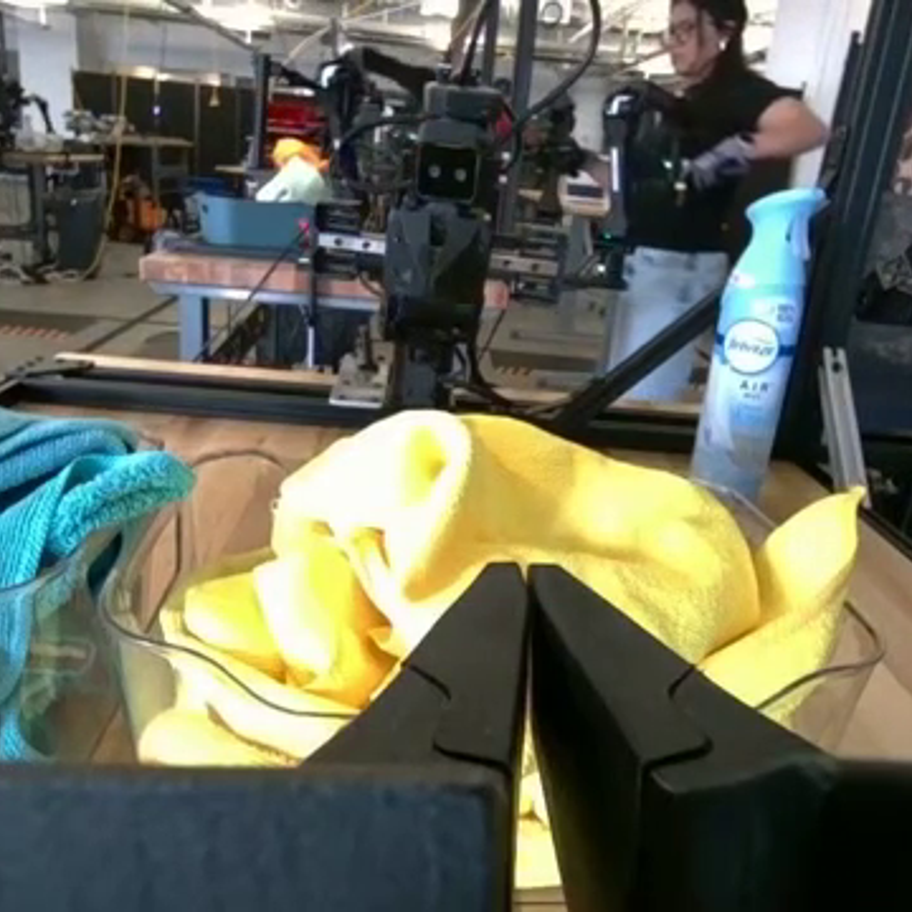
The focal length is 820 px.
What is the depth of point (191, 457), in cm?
66.4
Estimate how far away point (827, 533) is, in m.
0.287
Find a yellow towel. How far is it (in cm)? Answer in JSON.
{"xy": [447, 492], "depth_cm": 25.0}
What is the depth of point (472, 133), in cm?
56.0
